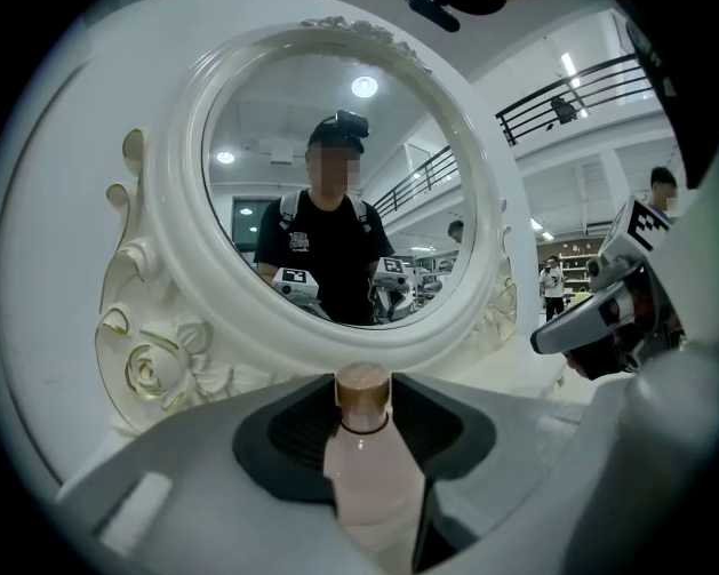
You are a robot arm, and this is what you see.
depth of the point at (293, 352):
0.4 feet.
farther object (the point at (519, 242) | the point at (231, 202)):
The point at (231, 202).
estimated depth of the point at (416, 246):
13.7 feet.
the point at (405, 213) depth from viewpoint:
12.7 feet.
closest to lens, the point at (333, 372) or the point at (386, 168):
The point at (333, 372).
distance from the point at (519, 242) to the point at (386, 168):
16.1 feet.
